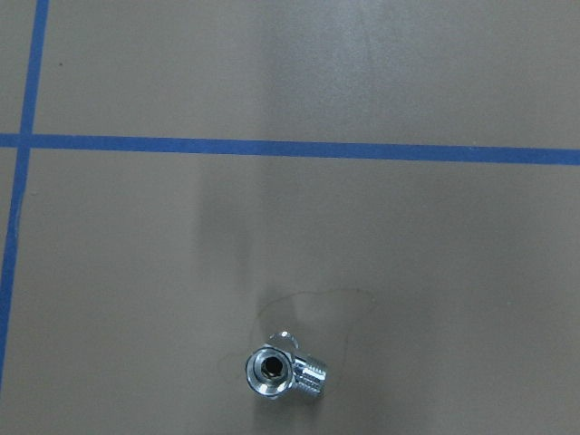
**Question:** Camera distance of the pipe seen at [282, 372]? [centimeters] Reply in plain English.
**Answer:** The pipe seen at [282, 372] has a depth from the camera of 21.8cm.

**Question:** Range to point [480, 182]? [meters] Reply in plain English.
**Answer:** Looking through the camera, point [480, 182] is about 0.264m away.

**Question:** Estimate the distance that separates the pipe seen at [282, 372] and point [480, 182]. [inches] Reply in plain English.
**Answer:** The distance separating the pipe seen at [282, 372] and point [480, 182] is roughly 6.6in.

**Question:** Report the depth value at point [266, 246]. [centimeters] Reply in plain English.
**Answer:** Seen from the camera, point [266, 246] lies at a depth of 27.3cm.

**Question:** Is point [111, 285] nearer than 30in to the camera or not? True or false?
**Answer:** True

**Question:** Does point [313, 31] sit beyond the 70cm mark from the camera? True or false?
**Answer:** False

